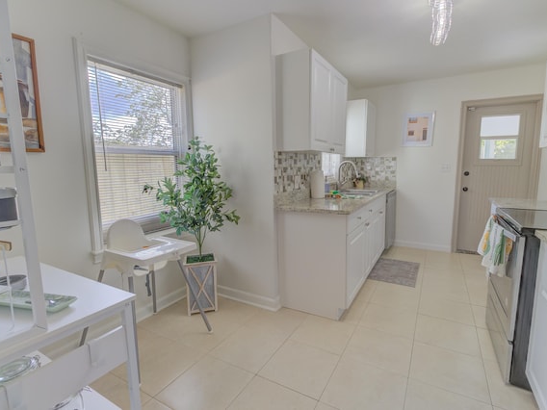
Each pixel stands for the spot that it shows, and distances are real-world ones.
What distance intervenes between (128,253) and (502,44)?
3.62 metres

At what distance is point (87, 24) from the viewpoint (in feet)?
6.19

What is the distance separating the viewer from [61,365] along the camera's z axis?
2.78 ft

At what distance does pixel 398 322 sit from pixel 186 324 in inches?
64.7

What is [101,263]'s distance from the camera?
1.99 m

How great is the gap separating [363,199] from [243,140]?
49.2 inches

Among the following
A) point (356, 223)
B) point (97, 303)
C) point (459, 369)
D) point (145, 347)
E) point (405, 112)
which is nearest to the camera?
point (97, 303)

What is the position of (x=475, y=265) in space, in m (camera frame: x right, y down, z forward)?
(2.43, 0.73, 3.34)

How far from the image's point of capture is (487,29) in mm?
2312

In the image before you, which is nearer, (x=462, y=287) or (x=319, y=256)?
(x=319, y=256)

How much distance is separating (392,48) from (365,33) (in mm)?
484

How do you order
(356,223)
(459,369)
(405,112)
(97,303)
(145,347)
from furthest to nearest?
1. (405,112)
2. (356,223)
3. (145,347)
4. (459,369)
5. (97,303)

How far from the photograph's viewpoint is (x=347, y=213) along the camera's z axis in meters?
2.10

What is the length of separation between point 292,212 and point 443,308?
1.54 metres

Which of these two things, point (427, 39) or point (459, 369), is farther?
point (427, 39)

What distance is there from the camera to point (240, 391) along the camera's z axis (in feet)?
5.17

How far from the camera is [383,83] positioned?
3886 millimetres

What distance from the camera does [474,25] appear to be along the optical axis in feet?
7.39

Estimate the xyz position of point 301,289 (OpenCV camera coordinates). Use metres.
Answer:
(0.24, 0.71, 2.39)

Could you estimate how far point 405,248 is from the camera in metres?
4.04

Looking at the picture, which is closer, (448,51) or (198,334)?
(198,334)

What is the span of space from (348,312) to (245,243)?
3.43ft

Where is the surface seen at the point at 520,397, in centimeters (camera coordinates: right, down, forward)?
(130, 101, 145)
